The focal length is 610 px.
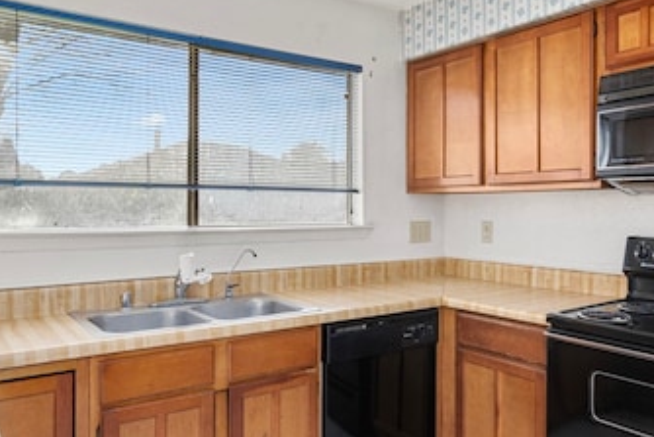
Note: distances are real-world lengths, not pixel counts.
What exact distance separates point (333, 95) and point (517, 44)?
981 mm

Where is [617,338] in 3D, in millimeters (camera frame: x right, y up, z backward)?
(971, -396, -1958)

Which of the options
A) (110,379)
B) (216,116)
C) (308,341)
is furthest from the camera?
(216,116)

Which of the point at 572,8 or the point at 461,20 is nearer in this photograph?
the point at 572,8

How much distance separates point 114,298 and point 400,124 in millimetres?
1756

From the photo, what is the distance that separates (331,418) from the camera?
244 cm

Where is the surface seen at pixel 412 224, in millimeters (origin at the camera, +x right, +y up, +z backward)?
(494, -31, -3432)

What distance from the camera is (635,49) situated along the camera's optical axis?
2237 mm

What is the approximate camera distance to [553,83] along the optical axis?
2.57 meters

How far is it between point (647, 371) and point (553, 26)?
1.50m

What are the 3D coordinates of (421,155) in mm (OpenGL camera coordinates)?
(531, 348, -3307)

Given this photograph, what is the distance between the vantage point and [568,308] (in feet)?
7.84

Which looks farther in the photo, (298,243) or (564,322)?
(298,243)

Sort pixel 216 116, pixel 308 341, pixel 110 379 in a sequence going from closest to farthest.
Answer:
pixel 110 379
pixel 308 341
pixel 216 116

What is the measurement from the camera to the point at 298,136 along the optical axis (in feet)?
10.2

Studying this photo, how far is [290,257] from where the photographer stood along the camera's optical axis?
2997mm

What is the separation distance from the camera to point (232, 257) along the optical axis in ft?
9.28

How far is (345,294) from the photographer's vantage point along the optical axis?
2852mm

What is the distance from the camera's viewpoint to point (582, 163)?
2443 millimetres

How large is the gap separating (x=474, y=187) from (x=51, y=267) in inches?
74.7

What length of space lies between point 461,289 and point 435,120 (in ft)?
3.00

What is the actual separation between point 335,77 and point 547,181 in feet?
4.11
